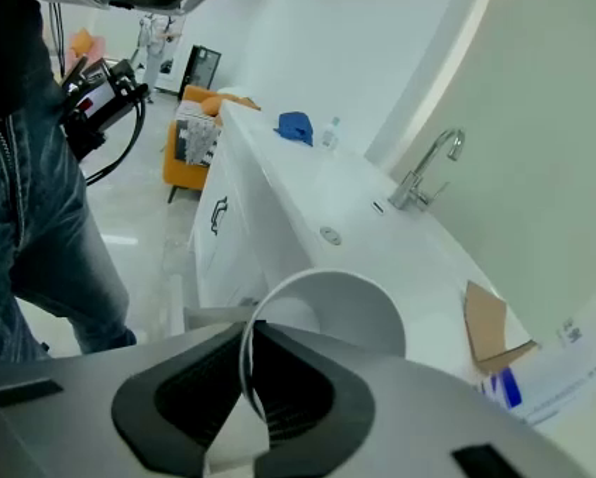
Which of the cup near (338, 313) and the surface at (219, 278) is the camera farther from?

The surface at (219, 278), I'd say.

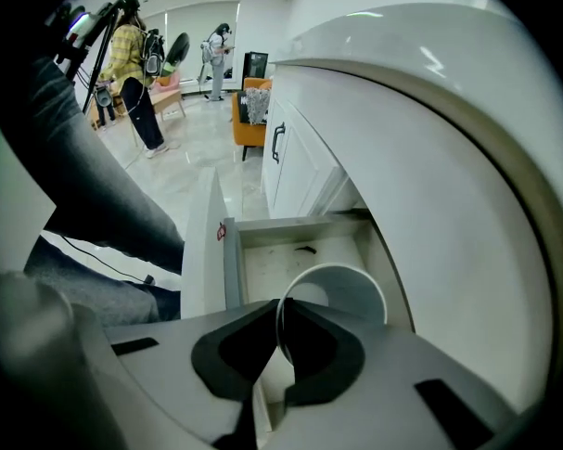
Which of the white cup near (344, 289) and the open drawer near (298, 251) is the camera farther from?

The open drawer, I'd say.

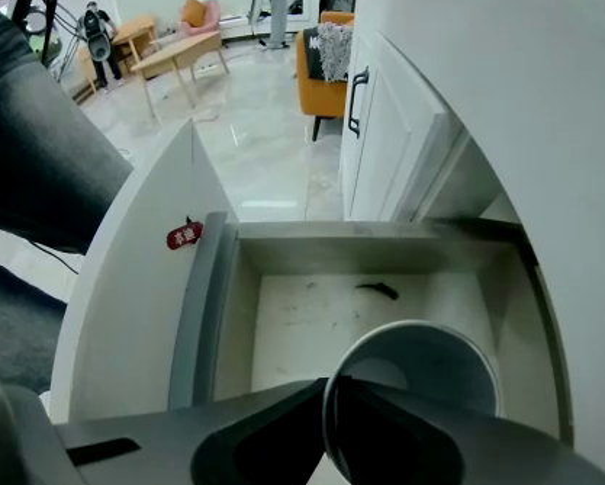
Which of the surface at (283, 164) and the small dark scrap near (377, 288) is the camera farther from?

The surface at (283, 164), I'd say.

